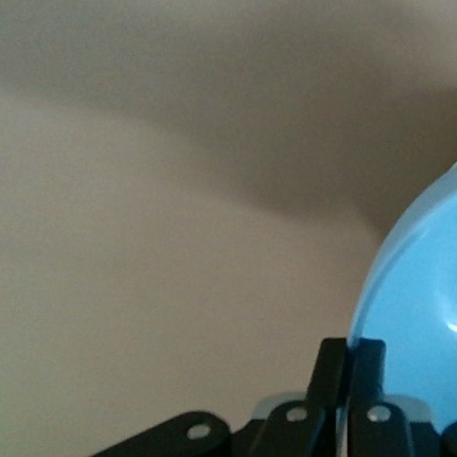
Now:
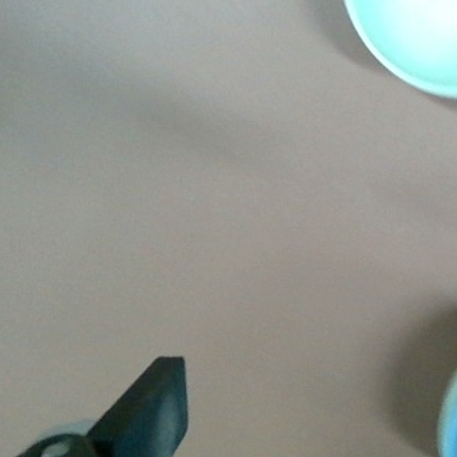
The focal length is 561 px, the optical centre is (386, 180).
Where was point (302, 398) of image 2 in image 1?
[249, 230]
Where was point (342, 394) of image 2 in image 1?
[297, 221]
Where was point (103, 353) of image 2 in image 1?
out of view
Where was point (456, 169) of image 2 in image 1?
out of view
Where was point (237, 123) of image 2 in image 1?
out of view
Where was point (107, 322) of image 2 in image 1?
out of view
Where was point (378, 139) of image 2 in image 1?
out of view
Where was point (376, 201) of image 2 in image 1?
out of view
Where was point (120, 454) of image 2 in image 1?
on the gripper
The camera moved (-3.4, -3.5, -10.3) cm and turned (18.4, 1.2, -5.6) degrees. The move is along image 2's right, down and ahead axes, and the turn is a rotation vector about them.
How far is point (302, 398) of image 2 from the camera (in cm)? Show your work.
Same point in image 1: (249, 230)
Lens distortion: small
Corrected for the turn = (249, 230) rotated by (-18.4, -1.2, 5.6) degrees = (211, 408)
Disparity in x = 211 − 302 = -91 px
Pixels from centre = 211 − 386 = -175 px
Depth = (focal length × move right − pixels from centre × move ahead) / disparity = (561 × (-3.4) − (-175) × (-10.3)) / (-91) = (-1907.4 − 1802.5) / (-91) = -3709.9 / (-91) = 40.8 cm
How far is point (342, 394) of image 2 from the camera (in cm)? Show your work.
Same point in image 1: (297, 221)
Lens distortion: small
Corrected for the turn = (297, 221) rotated by (-18.4, -1.2, 5.6) degrees = (264, 403)
Disparity in x = 264 − 342 = -78 px
Pixels from centre = 264 − 386 = -122 px
Depth = (focal length × move right − pixels from centre × move ahead) / disparity = (561 × (-3.4) − (-122) × (-10.3)) / (-78) = (-1907.4 − 1256.6) / (-78) = -3164 / (-78) = 40.6 cm
